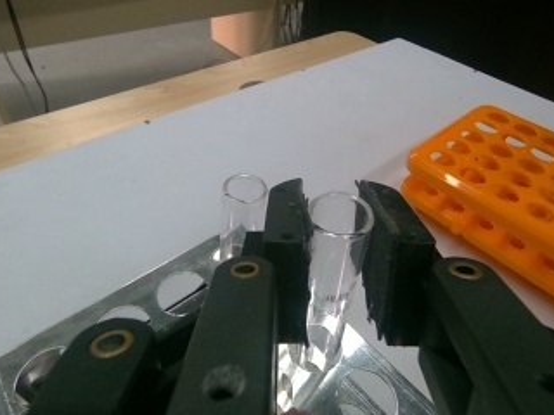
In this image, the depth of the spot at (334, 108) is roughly 388 millimeters.
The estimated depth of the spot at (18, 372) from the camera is 185 millimeters.
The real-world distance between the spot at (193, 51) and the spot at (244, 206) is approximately 2135 millimeters.
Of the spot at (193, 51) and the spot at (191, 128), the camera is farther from the spot at (193, 51).
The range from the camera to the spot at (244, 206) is 109 millimeters.
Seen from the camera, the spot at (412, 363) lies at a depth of 197 millimeters.
